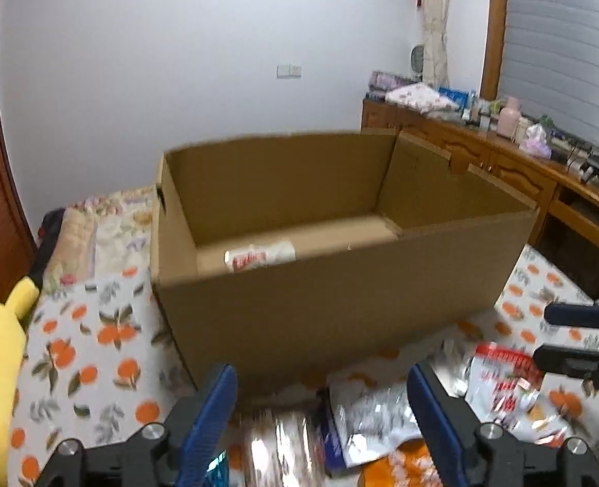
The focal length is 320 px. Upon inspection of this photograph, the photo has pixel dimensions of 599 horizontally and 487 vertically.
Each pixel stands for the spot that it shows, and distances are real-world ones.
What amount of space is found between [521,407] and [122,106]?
83.41 inches

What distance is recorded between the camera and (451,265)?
208 mm

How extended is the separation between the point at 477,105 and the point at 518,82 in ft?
1.095

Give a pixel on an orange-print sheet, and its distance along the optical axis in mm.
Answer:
(83, 354), 233 mm

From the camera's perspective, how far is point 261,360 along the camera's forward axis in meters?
0.188

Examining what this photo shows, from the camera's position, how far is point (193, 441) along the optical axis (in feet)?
0.217

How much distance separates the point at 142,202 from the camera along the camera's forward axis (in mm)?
1143

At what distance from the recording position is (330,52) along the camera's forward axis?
1911 mm

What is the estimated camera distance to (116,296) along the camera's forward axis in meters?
0.303

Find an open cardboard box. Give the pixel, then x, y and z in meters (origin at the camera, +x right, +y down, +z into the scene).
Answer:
[340,298], at (0.024, 0.032, 0.181)

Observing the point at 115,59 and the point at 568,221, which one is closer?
the point at 568,221

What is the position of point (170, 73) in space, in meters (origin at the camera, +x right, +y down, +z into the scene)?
(-0.786, -1.048, 1.608)

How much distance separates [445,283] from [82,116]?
2084 millimetres

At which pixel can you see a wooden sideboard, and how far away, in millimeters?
[506, 159], 1228 millimeters

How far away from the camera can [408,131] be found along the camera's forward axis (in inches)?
72.23

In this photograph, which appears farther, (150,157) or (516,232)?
(150,157)

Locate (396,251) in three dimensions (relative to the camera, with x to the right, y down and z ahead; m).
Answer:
(0.055, 0.004, 0.175)

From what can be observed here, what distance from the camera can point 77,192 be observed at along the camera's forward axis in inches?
66.57

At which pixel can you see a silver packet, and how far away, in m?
(372, 423), 0.179 m

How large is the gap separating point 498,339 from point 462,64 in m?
2.145

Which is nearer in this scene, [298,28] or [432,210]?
[432,210]

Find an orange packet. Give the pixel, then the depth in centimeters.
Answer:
(403, 484), 14.0 centimeters

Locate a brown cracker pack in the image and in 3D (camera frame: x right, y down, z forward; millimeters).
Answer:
(281, 479), at (-13, 131, 142)
